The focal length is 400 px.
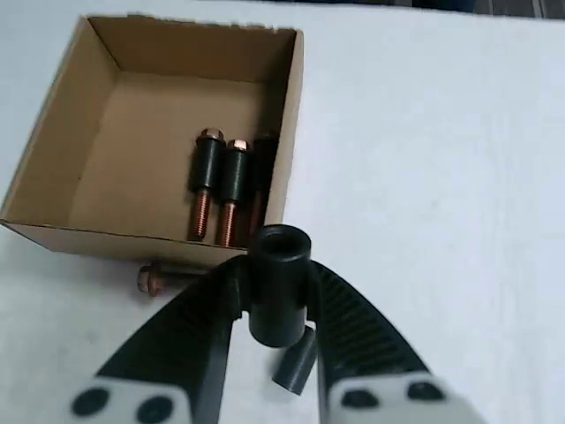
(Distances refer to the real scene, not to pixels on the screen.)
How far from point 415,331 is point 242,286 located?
0.15m

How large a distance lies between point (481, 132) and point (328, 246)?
144mm

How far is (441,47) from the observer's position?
325 mm

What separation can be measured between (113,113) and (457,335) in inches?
11.39

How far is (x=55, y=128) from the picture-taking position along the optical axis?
26.2cm

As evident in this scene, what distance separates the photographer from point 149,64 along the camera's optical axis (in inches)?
12.62

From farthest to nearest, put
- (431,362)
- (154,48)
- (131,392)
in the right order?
(154,48)
(431,362)
(131,392)

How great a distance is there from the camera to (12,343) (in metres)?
0.24

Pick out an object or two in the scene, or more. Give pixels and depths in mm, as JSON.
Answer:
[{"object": "black sleeve", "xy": [279, 283], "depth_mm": 128}]

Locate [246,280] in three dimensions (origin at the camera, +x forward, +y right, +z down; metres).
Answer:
(0.132, -0.014, 0.023)

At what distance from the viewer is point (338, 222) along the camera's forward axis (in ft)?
0.88

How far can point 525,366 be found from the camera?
0.748 feet

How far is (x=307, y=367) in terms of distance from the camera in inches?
8.88

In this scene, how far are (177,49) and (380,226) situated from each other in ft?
0.67

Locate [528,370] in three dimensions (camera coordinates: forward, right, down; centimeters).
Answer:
(22.7, 13.6, 9.0)

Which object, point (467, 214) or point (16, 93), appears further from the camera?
point (16, 93)

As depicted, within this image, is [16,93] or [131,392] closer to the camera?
[131,392]

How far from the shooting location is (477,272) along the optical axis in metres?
0.25
